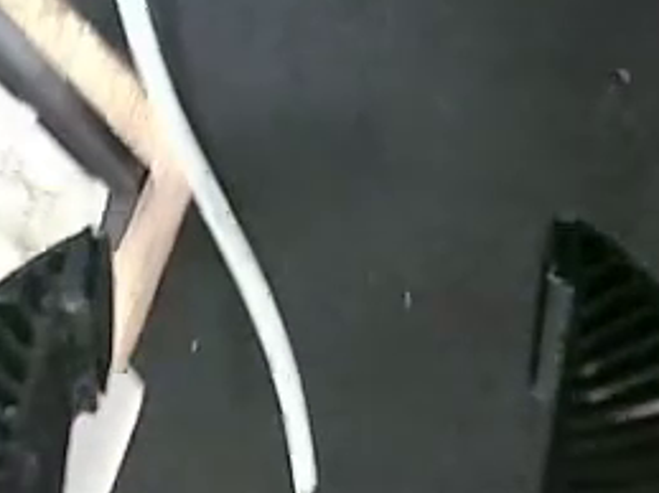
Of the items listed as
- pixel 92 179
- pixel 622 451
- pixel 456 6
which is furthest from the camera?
pixel 92 179

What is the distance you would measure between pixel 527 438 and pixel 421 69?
69 mm

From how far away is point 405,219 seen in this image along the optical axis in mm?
167

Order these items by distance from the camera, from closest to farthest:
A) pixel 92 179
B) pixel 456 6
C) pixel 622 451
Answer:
pixel 622 451 < pixel 456 6 < pixel 92 179

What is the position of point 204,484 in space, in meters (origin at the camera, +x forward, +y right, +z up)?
(0.210, -0.022, -0.042)

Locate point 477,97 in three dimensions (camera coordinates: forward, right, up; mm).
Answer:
(153, 19, 20)

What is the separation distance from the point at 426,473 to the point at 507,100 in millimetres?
74

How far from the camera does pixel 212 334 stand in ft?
0.616

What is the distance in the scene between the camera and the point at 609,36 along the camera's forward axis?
0.144m

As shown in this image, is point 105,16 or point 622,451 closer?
point 622,451

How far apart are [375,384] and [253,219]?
0.036 m

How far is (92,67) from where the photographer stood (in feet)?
0.526

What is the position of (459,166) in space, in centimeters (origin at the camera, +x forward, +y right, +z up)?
(16.0, 1.8, 1.1)

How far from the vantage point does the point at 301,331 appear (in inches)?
7.25

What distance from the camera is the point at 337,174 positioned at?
0.537ft

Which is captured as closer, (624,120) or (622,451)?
(622,451)

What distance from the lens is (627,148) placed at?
15.4cm

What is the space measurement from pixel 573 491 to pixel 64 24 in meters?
0.096

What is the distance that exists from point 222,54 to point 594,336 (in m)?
0.065

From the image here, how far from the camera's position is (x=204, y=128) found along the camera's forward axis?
0.162 m

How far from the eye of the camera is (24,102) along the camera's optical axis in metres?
0.166

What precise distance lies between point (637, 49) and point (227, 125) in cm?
5.5
